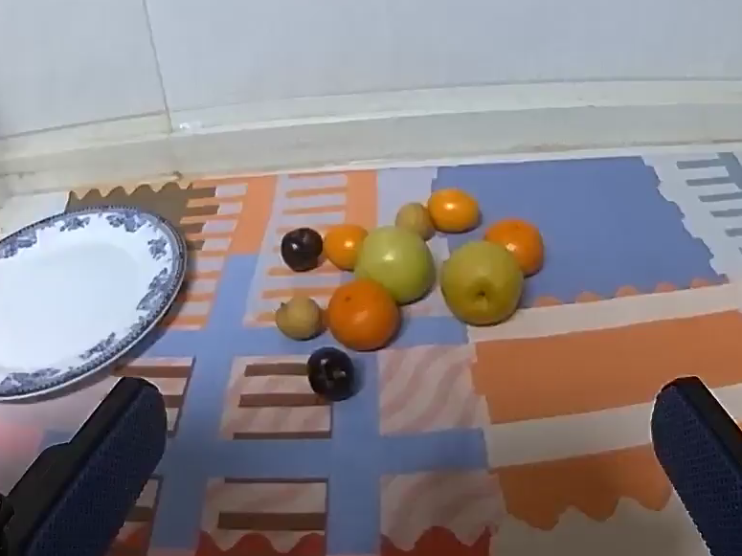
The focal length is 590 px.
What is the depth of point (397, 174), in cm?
50.8
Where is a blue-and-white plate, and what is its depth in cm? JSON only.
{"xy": [63, 296], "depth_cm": 38.5}
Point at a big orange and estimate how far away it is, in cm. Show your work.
Pixel: (361, 313)
Edge pixels: (336, 290), (387, 341)
Size in the image = √((387 - 336)² + (341 - 290)²) = 72 px
Real size ≈ 4.1 cm
Depth = focal length · real size / size in the image = 590 · 4.1 / 72 = 33.6 cm
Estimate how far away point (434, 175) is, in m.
0.502
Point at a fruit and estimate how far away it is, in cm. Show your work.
Pixel: (483, 278)
Edge pixels: (458, 248), (505, 318)
Size in the image = √((505 - 458)² + (318 - 248)²) = 84 px
Real size ≈ 4.9 cm
Depth = focal length · real size / size in the image = 590 · 4.9 / 84 = 34.4 cm
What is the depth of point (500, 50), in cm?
50.5
